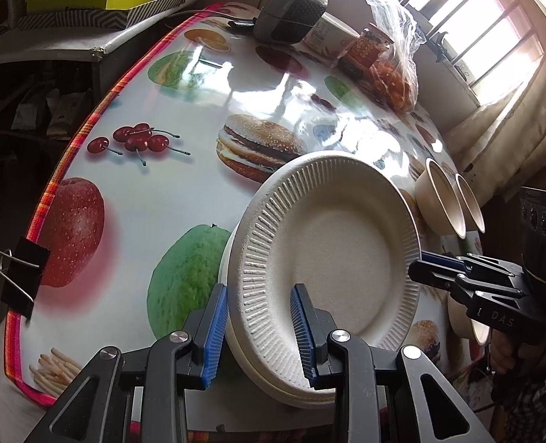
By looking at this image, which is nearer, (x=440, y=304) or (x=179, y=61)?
(x=179, y=61)

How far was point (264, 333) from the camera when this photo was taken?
120mm

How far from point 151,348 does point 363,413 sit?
0.068 m

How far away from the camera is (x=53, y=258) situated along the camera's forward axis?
10.5 cm

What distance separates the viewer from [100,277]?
11.7 centimetres

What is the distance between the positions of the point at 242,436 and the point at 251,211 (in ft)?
0.496

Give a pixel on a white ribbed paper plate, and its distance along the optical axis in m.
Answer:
(338, 265), 0.161 m

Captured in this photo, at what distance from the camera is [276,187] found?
134mm

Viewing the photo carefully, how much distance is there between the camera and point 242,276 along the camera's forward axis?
119 millimetres

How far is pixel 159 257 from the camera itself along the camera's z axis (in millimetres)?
141

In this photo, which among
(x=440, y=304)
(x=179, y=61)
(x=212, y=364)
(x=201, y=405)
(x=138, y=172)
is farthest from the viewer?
(x=440, y=304)

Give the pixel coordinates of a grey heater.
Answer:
(291, 12)

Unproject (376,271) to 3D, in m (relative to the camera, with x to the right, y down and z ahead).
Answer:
(0.084, 0.039, 0.177)

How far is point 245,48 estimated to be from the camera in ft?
0.970

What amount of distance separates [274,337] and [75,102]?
1.946 feet

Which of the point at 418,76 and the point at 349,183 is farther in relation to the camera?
the point at 418,76

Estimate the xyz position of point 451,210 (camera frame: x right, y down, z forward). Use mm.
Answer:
(303, -22, 323)

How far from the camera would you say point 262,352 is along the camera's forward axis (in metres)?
0.114

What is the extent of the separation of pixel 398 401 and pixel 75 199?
207 millimetres

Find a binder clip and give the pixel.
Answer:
(14, 273)
